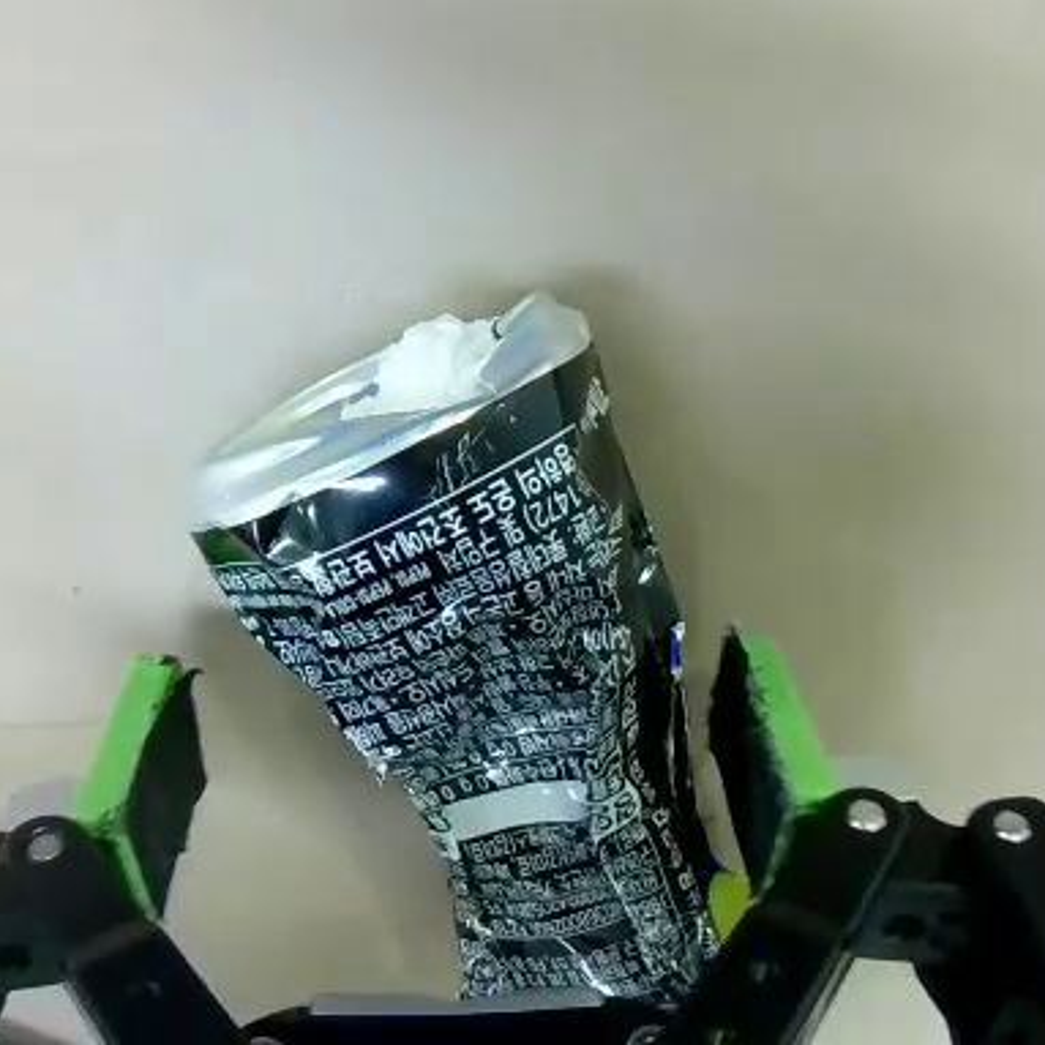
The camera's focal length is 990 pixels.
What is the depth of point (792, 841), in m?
0.09
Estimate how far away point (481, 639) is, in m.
0.11
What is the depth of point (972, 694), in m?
0.16
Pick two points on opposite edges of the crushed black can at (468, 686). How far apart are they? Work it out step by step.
True span ≈ 4.6 cm
Edges: (342, 727), (678, 620)
Span in pixels = √((678 − 342)² + (727 − 620)²) = 353 px
